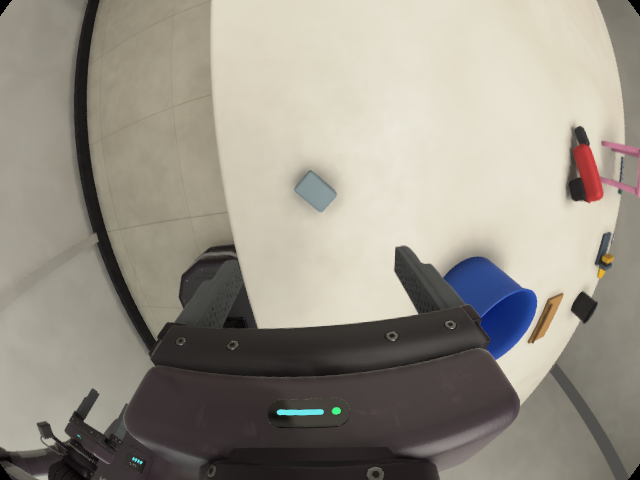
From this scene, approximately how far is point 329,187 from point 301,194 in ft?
0.125

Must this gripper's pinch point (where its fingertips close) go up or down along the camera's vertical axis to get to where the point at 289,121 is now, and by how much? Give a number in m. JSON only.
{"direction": "up", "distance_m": 0.181}

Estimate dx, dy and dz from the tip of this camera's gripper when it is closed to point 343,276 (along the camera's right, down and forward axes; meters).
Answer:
(0.041, 0.042, 0.223)

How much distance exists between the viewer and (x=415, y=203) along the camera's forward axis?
1.118ft

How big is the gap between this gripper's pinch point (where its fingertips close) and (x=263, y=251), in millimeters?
222

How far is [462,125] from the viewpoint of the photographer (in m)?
0.292

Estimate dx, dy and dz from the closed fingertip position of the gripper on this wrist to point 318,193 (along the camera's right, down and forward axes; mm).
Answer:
(0, -79, 143)

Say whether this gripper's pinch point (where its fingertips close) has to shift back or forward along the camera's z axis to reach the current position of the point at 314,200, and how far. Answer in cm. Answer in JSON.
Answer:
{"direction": "forward", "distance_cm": 14.7}

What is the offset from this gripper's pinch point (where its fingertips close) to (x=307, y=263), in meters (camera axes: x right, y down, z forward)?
(-0.018, 0.019, 0.213)

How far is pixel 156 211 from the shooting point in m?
1.099

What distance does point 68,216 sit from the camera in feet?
2.724

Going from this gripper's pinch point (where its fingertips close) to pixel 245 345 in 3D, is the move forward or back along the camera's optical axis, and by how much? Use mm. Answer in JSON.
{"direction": "back", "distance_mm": 96}

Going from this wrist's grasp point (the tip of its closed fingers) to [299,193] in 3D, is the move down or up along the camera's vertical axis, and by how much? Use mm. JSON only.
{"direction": "up", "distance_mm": 80}

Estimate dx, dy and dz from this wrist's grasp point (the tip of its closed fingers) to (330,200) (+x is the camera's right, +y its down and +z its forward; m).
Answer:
(0.016, -0.071, 0.147)

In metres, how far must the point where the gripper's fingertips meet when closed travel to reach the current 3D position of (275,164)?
0.207

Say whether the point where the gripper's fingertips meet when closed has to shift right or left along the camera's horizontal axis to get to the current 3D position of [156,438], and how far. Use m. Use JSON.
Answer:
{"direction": "left", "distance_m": 0.039}

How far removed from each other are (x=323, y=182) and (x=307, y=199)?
0.102ft

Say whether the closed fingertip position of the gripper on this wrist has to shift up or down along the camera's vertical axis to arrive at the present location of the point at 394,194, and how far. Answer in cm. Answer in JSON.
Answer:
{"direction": "up", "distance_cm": 8.6}

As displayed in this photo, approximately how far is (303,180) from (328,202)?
0.044 meters

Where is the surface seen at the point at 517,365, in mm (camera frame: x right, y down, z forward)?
(726, 461, 560)
